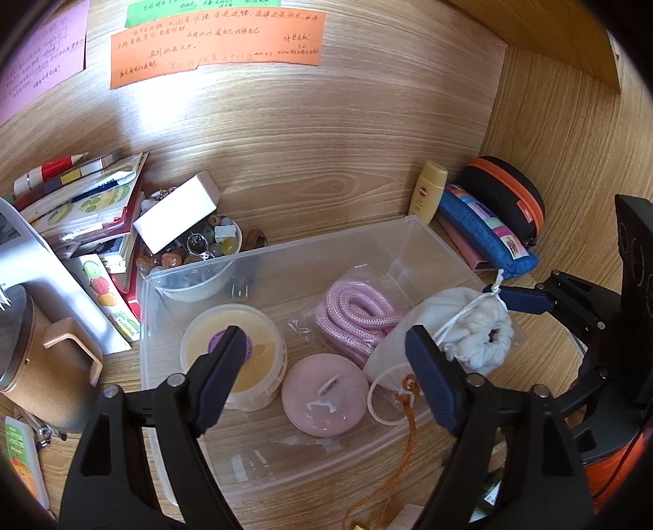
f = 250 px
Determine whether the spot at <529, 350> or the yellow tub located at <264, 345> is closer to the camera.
The yellow tub located at <264, 345>
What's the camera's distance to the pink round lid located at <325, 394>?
0.14 meters
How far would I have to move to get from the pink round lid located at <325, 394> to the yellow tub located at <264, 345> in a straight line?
0.05 meters
